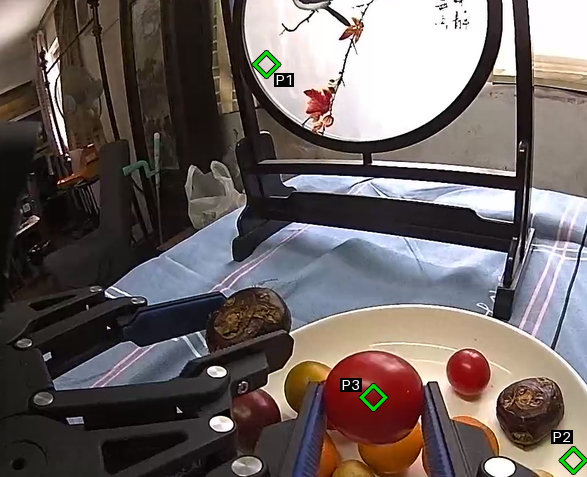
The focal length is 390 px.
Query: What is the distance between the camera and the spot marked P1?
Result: 43.1 centimeters
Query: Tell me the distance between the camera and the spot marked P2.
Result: 15.1 centimeters
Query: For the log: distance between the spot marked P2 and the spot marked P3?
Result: 16.3 centimeters
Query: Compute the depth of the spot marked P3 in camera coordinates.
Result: 9.9 centimeters
